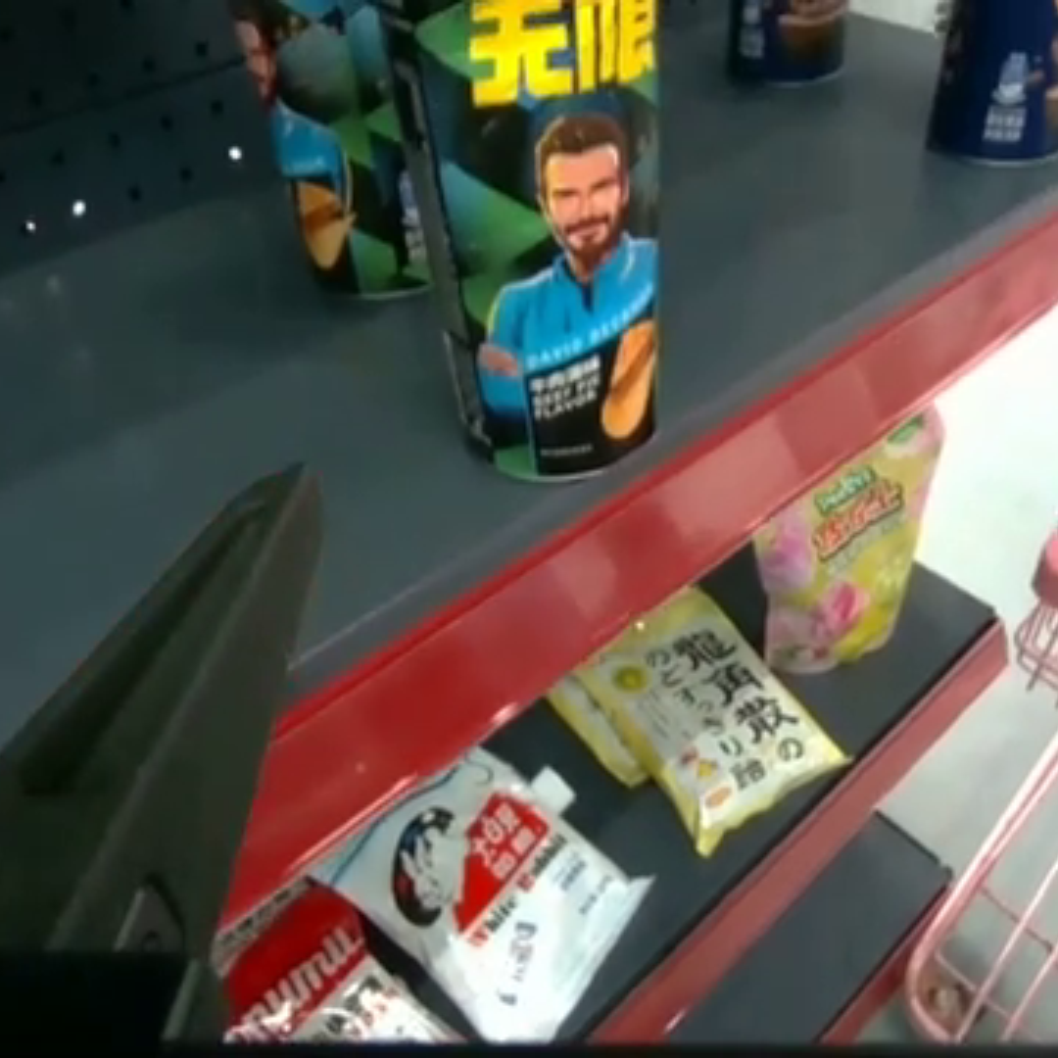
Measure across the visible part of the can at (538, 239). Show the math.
Real span ≈ 6.2 cm
Opposite edges: (430, 239), (656, 239)
Span in pixels = 656 − 430 = 226 px
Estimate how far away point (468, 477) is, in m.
0.308
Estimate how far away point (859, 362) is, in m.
0.363
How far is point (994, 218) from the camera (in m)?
0.411
